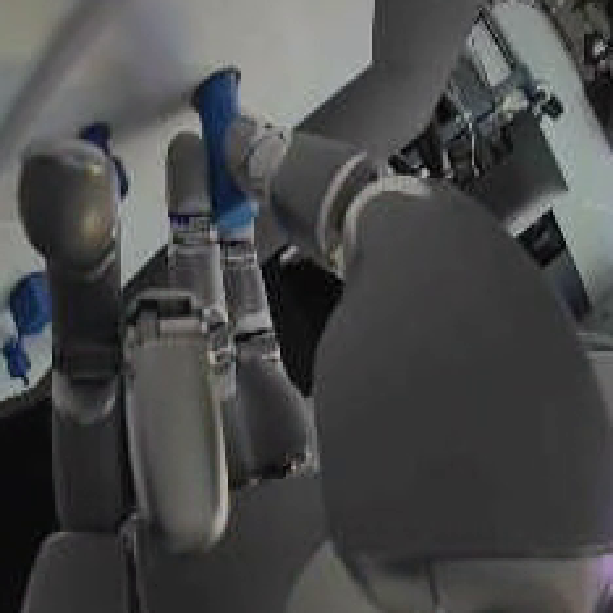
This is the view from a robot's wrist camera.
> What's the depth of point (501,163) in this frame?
1269 mm
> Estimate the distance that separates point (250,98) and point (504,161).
1443 mm
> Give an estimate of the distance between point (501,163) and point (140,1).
1518 mm
